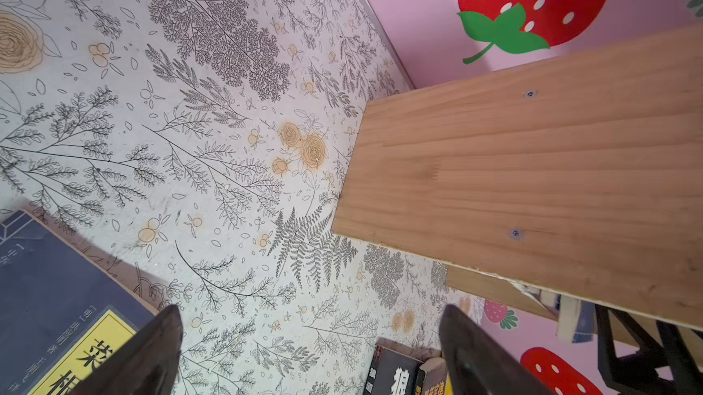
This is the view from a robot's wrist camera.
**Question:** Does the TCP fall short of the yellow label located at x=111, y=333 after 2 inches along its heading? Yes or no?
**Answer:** yes

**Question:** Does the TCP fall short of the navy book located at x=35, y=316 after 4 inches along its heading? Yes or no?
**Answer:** no

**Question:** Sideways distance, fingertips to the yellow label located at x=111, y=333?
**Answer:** 15.4 centimeters to the left

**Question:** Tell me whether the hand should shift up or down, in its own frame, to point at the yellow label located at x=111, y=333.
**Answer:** down

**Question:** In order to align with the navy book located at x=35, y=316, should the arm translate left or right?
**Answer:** left

